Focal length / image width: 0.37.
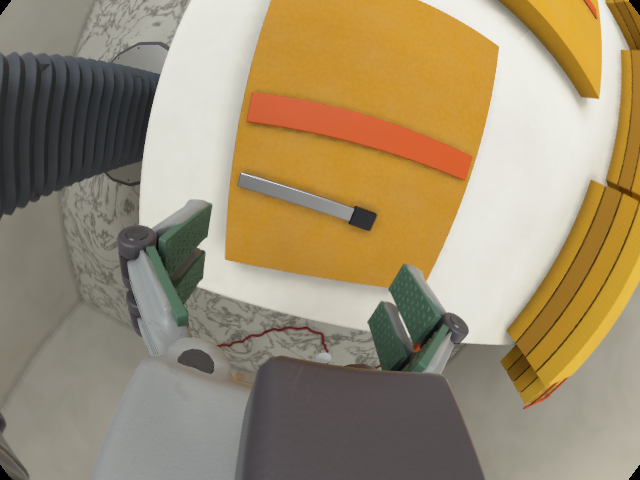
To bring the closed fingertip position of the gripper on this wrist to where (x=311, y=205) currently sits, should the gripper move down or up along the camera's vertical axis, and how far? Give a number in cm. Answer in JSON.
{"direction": "up", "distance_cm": 5.9}

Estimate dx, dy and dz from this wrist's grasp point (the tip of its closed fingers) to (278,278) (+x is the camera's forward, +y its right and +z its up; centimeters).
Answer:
(23.5, -5.5, -4.3)

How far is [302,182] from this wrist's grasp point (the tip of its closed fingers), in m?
0.156

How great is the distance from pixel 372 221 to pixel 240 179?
0.164m

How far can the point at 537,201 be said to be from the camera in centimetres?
32.2

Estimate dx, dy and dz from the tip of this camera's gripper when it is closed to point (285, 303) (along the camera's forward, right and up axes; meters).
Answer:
(0.259, -0.048, -0.091)

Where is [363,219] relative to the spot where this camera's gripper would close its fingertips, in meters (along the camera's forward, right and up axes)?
(0.145, 0.064, 0.043)

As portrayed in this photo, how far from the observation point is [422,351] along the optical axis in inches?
2.93

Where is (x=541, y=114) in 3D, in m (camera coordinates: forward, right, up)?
(0.247, 0.403, 0.228)

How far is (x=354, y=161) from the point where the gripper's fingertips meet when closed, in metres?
0.170

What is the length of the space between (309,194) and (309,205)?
0.043 feet

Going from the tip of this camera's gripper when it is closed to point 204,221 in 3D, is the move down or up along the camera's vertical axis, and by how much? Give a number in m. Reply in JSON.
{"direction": "up", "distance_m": 0.028}

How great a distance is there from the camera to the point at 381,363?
4.73 inches

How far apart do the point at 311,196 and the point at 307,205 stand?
1.2 cm

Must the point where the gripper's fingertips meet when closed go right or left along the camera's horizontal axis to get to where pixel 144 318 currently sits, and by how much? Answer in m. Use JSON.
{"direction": "left", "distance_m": 0.037}

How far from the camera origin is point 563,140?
263 millimetres

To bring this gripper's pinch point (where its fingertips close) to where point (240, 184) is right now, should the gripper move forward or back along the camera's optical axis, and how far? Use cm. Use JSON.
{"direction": "forward", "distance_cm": 12.2}

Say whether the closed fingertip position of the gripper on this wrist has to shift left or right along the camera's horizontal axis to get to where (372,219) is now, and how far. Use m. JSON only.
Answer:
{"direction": "right", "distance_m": 0.075}

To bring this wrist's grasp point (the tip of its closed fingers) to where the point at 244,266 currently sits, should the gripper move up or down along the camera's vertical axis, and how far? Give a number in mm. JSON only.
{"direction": "down", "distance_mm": 23}

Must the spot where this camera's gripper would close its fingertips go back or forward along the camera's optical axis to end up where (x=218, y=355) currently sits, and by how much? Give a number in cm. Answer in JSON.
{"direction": "back", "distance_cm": 8.9}
